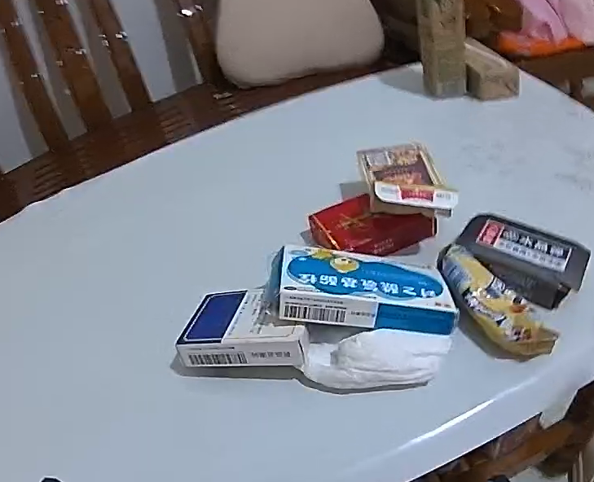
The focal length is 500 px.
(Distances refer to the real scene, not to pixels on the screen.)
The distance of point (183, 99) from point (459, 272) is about 112.4 centimetres.
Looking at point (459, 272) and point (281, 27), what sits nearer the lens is point (459, 272).
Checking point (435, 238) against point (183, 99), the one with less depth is point (435, 238).
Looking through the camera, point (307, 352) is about 30.4 centimetres away.
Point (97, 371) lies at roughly 34.9 centimetres from the camera.
